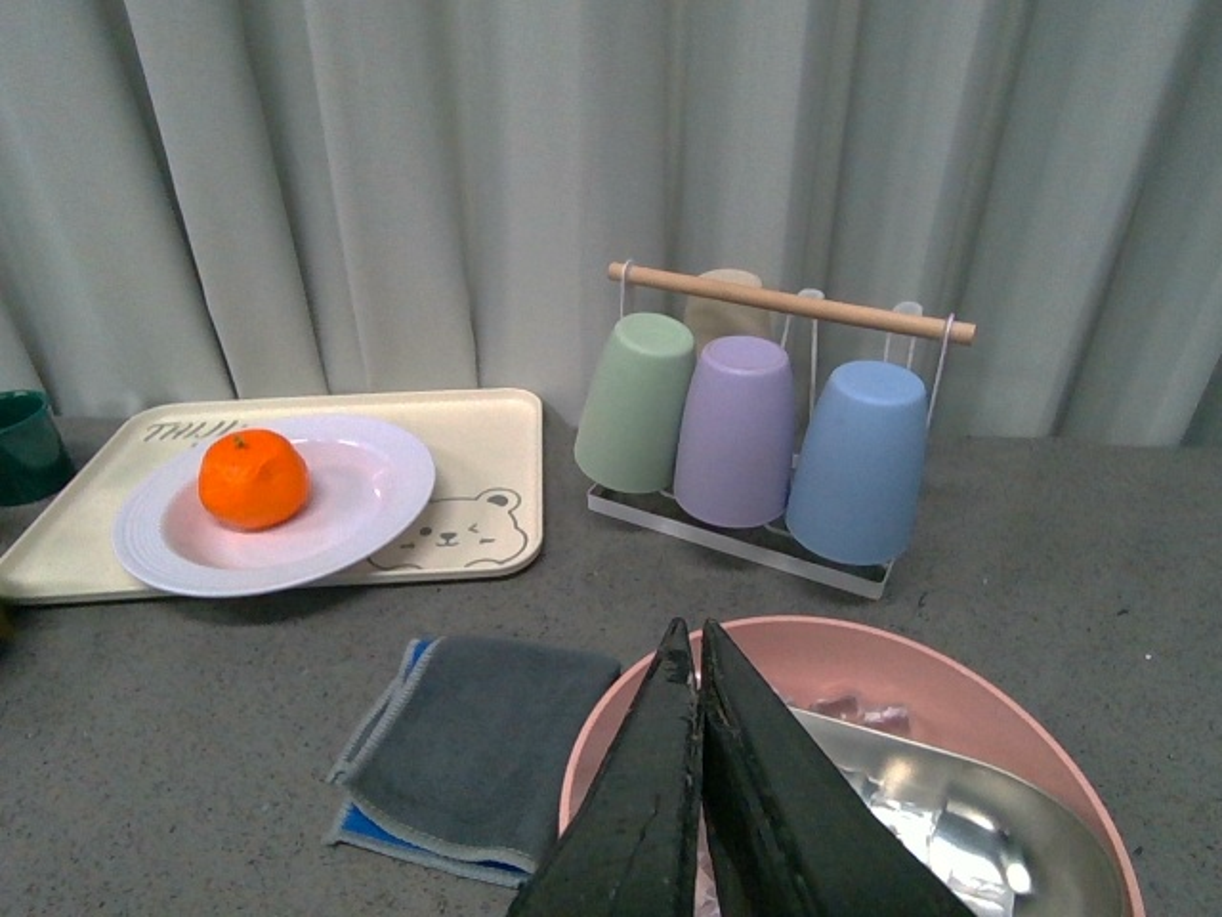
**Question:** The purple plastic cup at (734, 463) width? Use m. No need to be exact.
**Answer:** 0.07 meters

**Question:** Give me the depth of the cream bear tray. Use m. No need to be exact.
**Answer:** It's roughly 0.60 meters from the lens.

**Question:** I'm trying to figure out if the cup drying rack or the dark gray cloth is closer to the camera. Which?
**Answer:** The closer one is the dark gray cloth.

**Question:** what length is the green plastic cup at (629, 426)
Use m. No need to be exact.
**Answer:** Looks like 0.12 meters.

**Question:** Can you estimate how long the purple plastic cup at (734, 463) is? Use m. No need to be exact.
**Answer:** My estimate is 0.12 meters.

